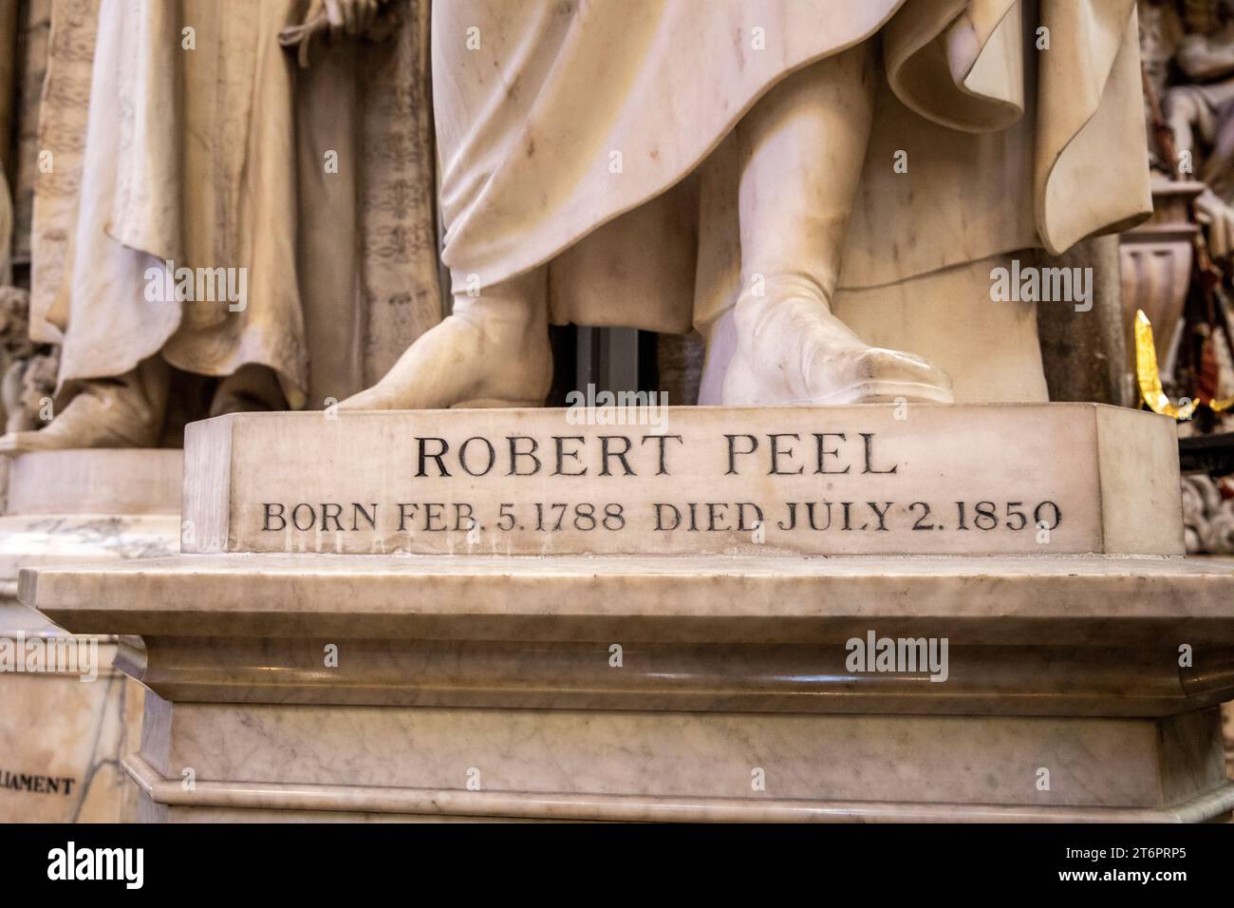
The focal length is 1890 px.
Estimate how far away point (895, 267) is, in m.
2.77
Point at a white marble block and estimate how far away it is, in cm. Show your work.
Position in the image: (695, 485)
Edge pixels: (192, 485), (1176, 479)
Size in pixels = sqrt((1176 - 192)^2 + (485 - 479)^2) = 984 px
True size ≈ 118.0 cm
Depth = focal length * true size / size in pixels = 1890 * 118.0 / 984 = 226.6 cm
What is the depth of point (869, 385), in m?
2.25
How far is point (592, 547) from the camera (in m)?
2.27
